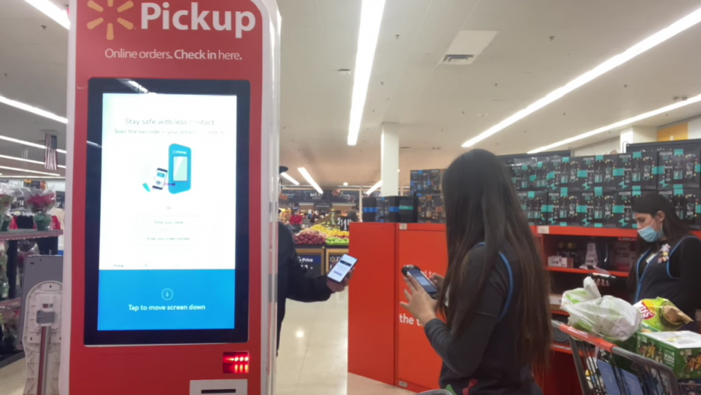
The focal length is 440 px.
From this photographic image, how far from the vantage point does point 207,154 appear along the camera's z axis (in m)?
1.37

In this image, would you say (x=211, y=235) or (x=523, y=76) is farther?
(x=523, y=76)

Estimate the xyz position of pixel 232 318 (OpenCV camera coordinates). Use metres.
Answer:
(-0.36, 0.38, 1.37)

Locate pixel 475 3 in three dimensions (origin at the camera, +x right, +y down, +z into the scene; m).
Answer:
(1.40, -2.18, 4.96)

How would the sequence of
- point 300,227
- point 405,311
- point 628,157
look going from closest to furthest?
1. point 628,157
2. point 405,311
3. point 300,227

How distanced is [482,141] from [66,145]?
13.7 meters

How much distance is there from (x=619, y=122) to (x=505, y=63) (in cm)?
599

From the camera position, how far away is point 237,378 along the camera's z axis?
1.36 metres

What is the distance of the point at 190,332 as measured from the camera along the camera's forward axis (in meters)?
1.36

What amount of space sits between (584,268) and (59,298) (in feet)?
11.8

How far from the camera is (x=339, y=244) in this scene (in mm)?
10594

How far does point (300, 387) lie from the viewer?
176 inches

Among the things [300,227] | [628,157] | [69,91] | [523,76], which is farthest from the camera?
[300,227]

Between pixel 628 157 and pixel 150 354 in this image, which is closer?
pixel 150 354

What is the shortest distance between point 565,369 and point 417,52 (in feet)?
14.9

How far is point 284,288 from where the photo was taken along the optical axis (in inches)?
101

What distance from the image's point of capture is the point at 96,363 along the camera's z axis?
135cm

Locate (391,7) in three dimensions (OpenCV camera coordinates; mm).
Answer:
(470, -2158, 5020)

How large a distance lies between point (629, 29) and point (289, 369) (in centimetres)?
590

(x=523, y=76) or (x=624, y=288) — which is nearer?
(x=624, y=288)

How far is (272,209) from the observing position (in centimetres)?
143

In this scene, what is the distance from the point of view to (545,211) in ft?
12.5

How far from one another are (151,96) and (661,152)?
3.47 meters
